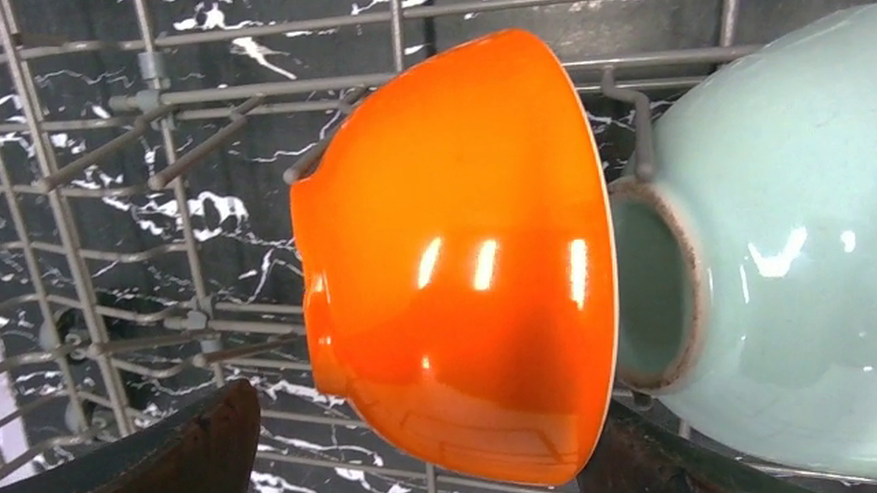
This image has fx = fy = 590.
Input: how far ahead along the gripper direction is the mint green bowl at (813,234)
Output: 0.5 cm
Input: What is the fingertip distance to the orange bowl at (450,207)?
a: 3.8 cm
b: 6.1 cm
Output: b
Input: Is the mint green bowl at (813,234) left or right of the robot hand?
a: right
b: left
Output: a
